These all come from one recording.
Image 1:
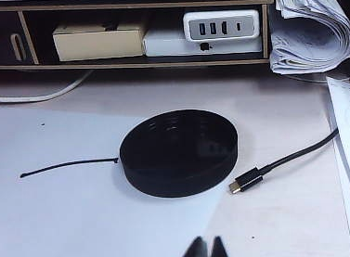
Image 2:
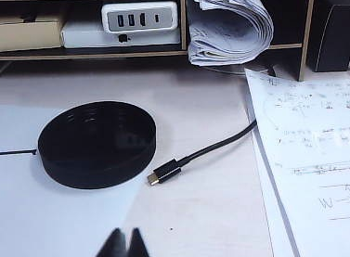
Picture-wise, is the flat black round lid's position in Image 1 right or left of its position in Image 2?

Right

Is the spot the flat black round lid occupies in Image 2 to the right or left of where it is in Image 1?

Left

